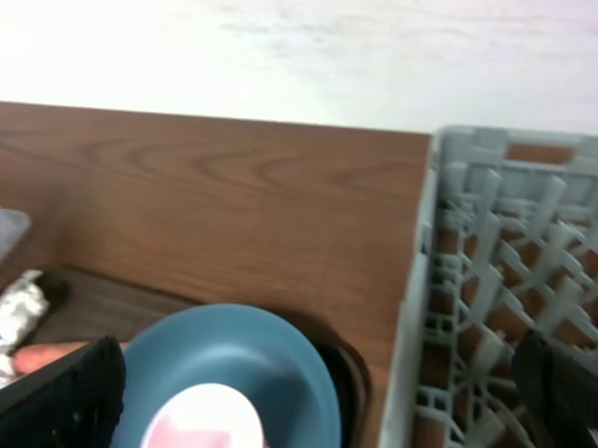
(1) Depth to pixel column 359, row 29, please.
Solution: 46.2 cm.
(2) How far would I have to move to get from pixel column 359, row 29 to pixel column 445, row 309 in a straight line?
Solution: 32.5 cm.
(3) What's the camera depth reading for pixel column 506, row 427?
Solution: 29.5 cm.
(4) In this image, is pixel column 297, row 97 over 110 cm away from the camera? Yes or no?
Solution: No.
